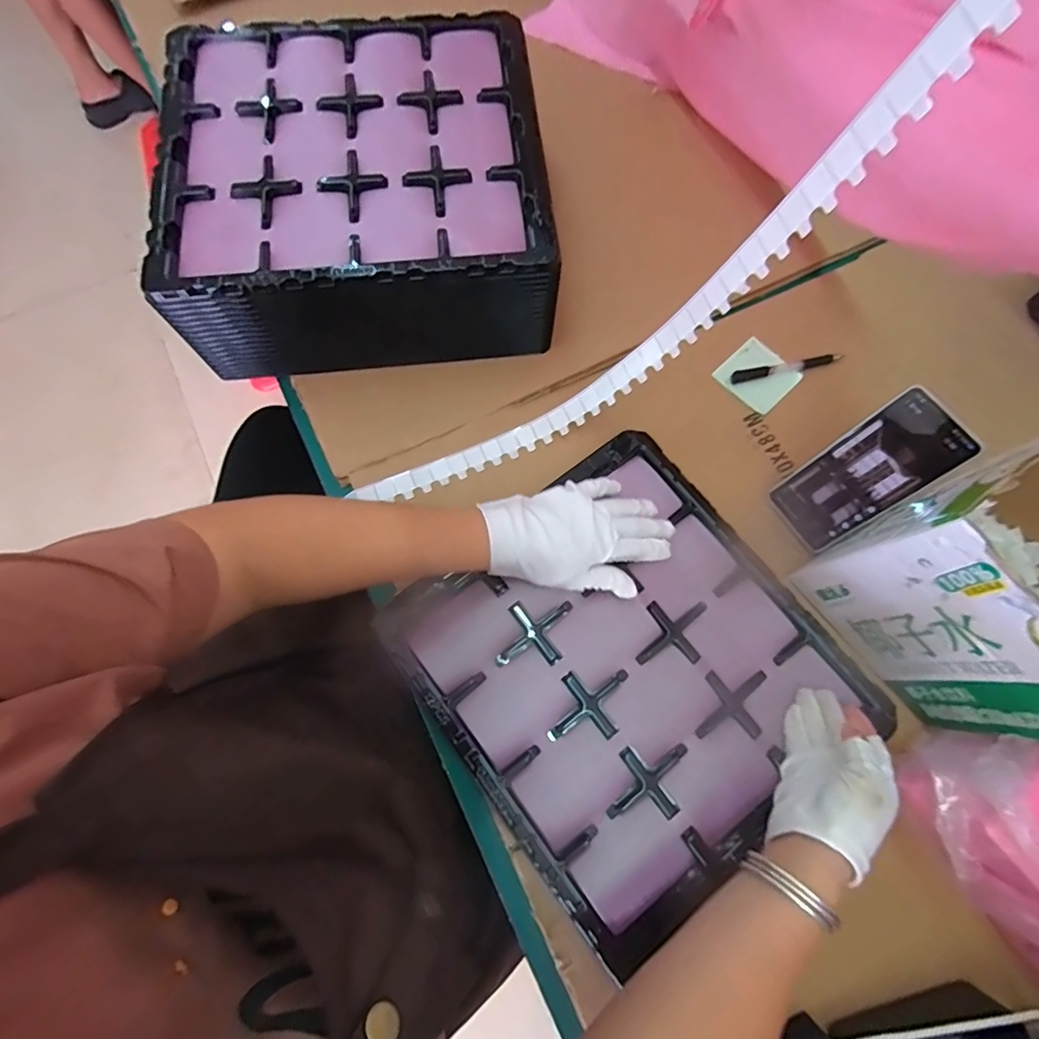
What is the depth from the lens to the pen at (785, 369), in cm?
59.5
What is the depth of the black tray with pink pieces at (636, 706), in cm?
48.3
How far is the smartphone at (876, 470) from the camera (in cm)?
48.7
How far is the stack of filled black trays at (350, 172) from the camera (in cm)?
57.7
